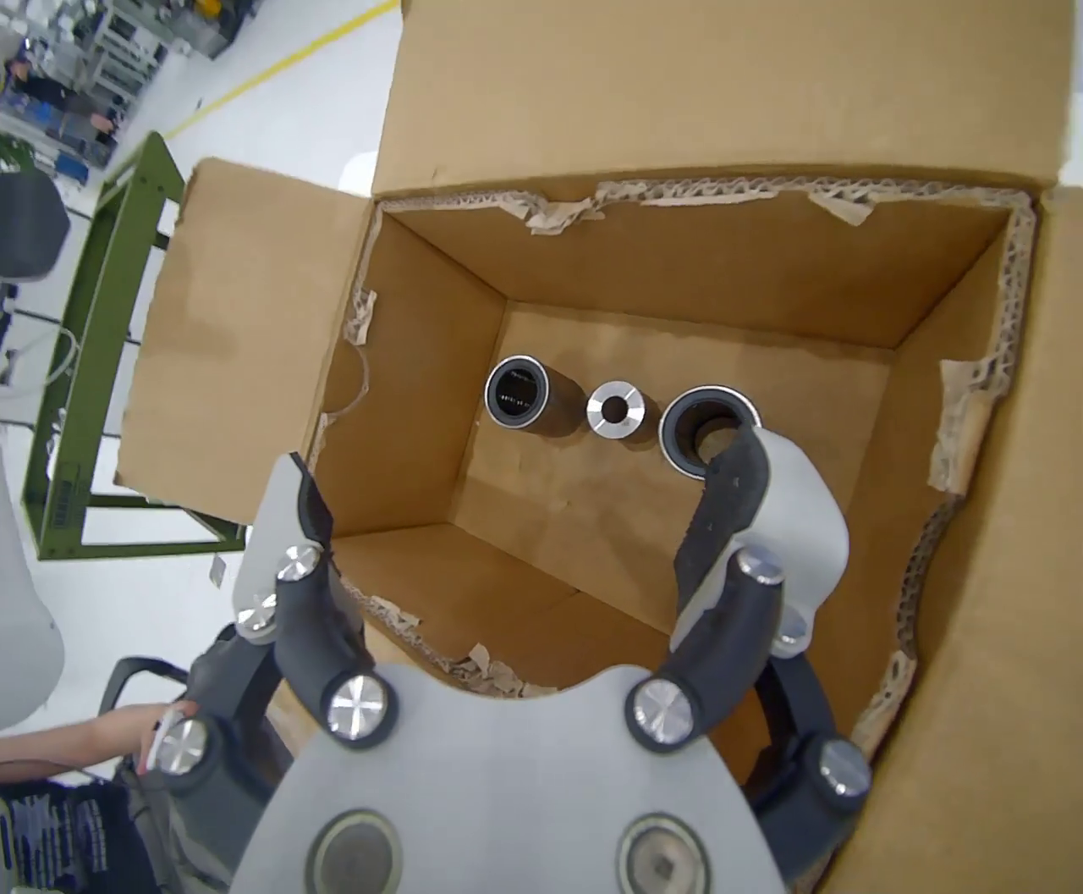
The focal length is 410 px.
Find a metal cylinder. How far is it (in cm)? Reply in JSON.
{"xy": [543, 414], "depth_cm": 26.4}
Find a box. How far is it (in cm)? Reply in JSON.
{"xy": [825, 237], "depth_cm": 14.6}
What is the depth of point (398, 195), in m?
0.24
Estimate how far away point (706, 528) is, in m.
0.09
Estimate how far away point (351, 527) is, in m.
0.29
